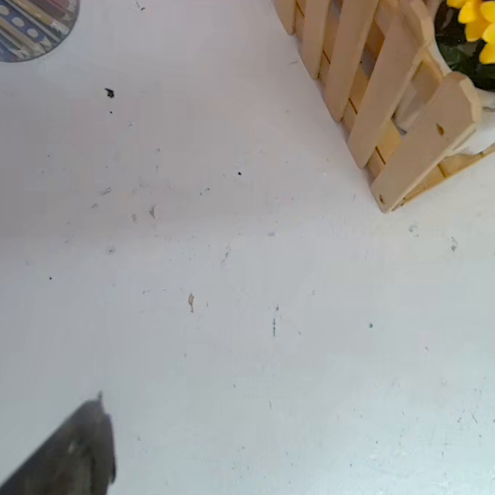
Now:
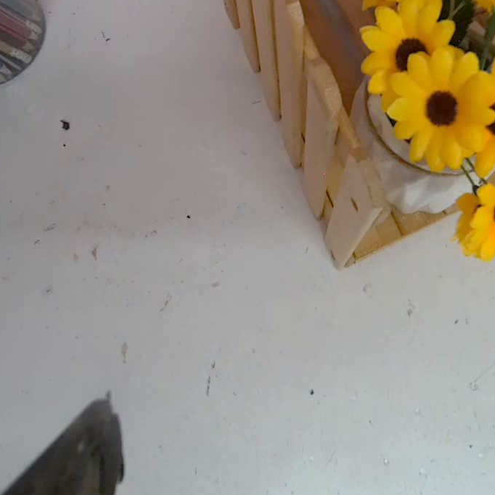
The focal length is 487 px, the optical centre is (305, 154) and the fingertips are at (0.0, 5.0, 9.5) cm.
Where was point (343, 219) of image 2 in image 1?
[413, 153]
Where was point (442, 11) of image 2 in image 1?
out of view
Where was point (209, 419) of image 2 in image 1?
[278, 357]
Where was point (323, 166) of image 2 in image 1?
[385, 109]
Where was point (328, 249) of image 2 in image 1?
[375, 195]
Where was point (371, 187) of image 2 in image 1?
[468, 107]
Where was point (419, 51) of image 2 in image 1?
out of view
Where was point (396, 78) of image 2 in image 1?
[487, 7]
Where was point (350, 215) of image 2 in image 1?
[430, 143]
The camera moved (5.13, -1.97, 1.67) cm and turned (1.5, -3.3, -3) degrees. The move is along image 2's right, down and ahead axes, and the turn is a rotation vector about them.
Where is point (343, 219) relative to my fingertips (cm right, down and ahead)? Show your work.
Match in image 1: (413, 153)
Lens distortion: small
Without the rotation = (413, 153) rotated by (-1.5, 3.3, 3) degrees = (442, 172)
Shift in x = 442 - 343 = 99 px
Pixels from centre = 442 - 305 = 137 px
Depth = (focal length × move right - pixels from centre × move ahead) / shift = (487 × 5.13 - 137 × 1.67) / 99 = (2498.31 - 228.79) / 99 = 2269.52 / 99 = 22.9 cm
Right of the camera ≈ 1.8 cm
Down from the camera ≈ 2.9 cm
Offset = (right, down, depth) - fingertips = (1.8, 2.9, 22.9) - (0.0, 5.0, 9.5) = (1.8, -2.1, 13.4) cm
If I closed now, would that point be between the fingertips? no
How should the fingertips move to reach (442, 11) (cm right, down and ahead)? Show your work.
Match in image 1: out of view, so can't triangulate
Depth ≈ 20.3 cm
Right of the camera ≈ 5.7 cm
Down from the camera ≈ -5.6 cm
Offset = (right, down, depth) - fingertips = (5.7, -5.6, 20.3) - (0.0, 5.0, 9.5) = (5.7, -10.6, 10.8) cm
If I closed now, would that point be between the fingertips? no
